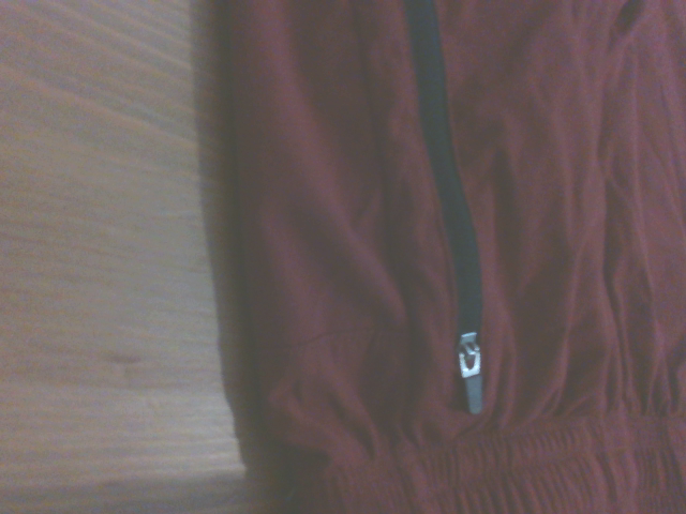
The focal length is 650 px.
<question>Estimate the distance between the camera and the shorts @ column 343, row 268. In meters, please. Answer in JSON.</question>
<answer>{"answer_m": 0.157}</answer>
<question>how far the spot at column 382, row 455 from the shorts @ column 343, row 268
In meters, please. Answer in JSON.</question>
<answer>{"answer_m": 0.048}</answer>
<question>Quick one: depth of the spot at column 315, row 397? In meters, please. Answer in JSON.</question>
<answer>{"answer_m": 0.152}</answer>
